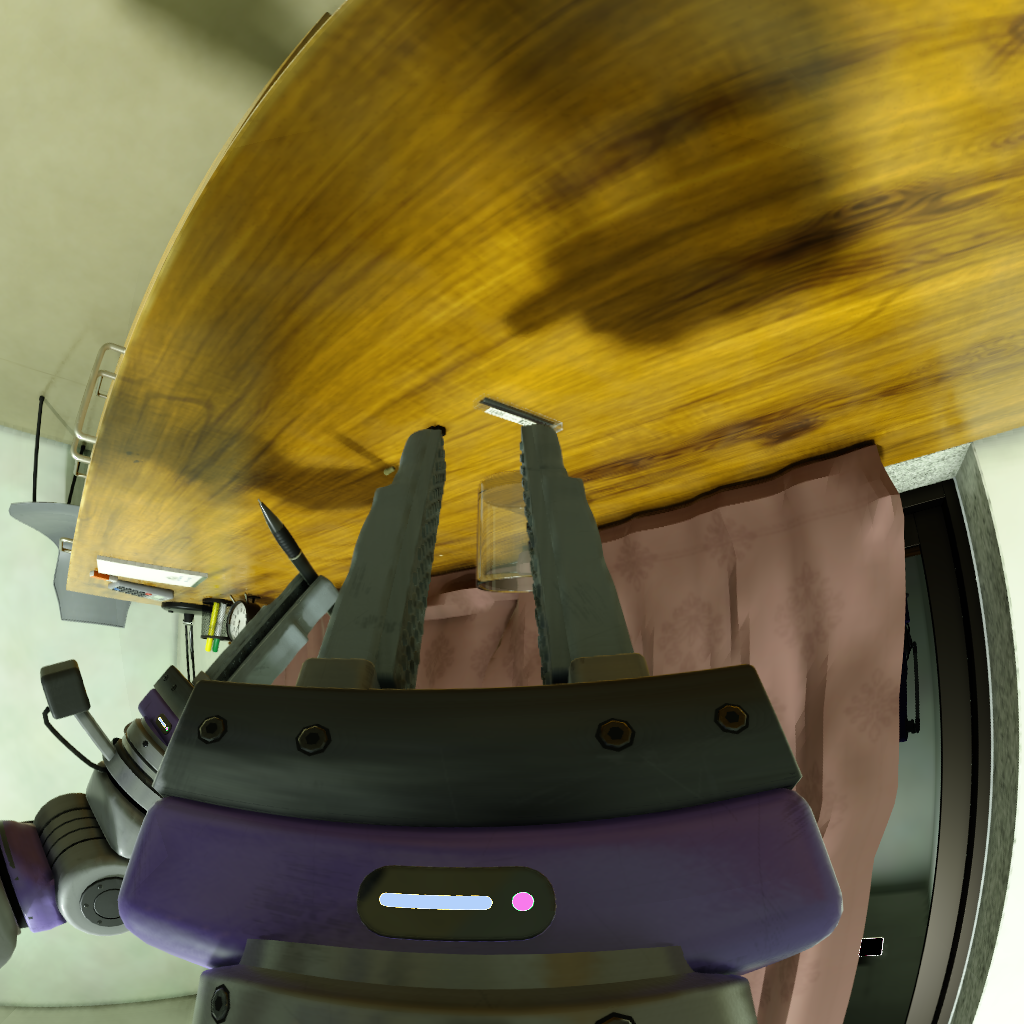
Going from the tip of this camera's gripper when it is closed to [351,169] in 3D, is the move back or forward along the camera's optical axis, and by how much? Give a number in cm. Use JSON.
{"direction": "back", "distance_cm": 2.0}

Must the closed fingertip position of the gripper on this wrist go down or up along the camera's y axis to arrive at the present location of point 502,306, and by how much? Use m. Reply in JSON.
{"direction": "up", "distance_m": 0.078}

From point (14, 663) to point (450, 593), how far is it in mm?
2133

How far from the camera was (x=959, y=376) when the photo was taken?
27.1cm

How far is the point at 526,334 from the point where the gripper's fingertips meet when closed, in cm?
11.3

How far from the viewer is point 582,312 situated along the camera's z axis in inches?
9.31

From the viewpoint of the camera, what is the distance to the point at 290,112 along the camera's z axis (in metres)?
0.119

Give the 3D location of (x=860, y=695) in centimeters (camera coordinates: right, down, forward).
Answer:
(30.7, 16.2, 35.5)

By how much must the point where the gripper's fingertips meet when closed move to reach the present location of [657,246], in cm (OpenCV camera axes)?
(7.2, -9.3, 2.5)

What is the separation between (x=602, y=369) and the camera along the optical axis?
28.6 centimetres

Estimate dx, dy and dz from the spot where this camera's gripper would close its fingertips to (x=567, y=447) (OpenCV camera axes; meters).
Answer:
(0.053, -0.029, 0.222)

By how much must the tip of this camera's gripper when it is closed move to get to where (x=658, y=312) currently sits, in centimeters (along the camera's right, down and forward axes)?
(8.3, -8.0, 6.9)

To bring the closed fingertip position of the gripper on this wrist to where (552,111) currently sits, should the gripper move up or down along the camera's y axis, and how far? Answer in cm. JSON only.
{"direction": "up", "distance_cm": 11.1}

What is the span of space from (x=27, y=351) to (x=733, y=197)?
1992mm

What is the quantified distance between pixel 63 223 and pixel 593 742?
1.452 metres

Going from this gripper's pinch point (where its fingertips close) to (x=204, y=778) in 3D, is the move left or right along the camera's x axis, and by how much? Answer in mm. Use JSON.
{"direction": "left", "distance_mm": 28}

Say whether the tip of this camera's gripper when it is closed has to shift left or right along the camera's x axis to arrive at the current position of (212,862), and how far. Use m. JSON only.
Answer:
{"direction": "left", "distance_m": 0.023}

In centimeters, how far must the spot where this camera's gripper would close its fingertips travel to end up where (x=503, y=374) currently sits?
13.5

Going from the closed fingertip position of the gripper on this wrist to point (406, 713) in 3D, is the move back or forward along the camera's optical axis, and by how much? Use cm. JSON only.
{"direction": "back", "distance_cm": 10.7}

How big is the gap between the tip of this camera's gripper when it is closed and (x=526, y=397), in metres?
0.158
